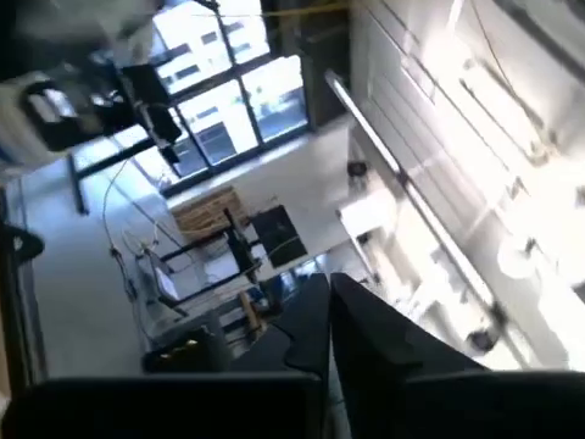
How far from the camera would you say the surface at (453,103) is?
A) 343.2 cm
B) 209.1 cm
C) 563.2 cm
A
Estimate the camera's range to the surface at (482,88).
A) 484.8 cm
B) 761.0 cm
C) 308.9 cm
C
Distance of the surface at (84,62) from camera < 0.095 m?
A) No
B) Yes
A
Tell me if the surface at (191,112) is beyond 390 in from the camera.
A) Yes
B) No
B
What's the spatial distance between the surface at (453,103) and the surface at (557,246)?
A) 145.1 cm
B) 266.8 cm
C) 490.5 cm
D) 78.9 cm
A
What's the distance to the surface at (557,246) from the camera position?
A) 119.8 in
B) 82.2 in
A
